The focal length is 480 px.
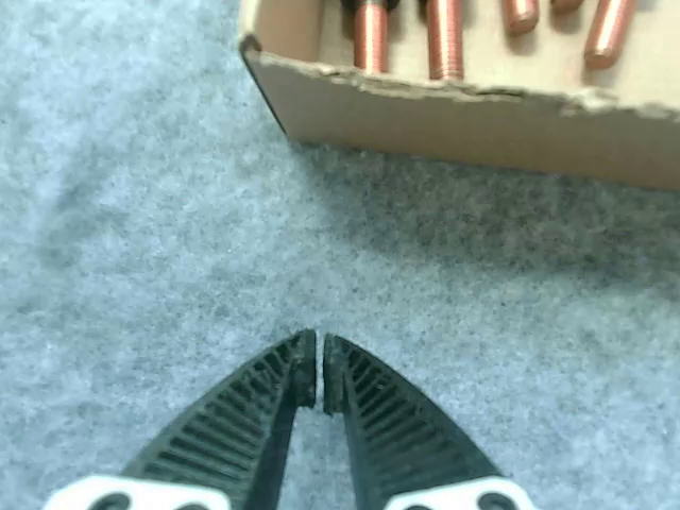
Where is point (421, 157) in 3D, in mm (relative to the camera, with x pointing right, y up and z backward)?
(20, 29, -142)

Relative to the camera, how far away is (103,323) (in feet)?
0.457

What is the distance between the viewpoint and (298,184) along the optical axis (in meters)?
0.142

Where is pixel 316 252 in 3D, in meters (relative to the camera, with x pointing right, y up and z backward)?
(-0.011, 0.001, -0.140)

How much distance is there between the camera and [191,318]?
0.455 ft

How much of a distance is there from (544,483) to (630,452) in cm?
2.5

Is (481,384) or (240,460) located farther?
(481,384)

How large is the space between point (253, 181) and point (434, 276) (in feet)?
0.198

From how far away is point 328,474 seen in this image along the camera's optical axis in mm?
132

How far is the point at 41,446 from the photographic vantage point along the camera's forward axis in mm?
135

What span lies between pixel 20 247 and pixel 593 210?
0.553 ft

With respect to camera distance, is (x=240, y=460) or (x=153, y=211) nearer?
(x=240, y=460)

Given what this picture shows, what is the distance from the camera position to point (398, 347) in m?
0.136

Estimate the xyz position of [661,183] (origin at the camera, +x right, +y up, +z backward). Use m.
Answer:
(0.086, 0.020, -0.133)

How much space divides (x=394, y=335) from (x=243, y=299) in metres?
0.045

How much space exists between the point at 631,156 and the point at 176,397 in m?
0.135

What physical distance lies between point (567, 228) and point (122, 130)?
0.136 meters

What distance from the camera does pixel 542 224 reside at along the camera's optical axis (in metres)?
0.139

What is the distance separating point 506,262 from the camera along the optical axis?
0.138m

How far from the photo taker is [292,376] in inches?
4.36
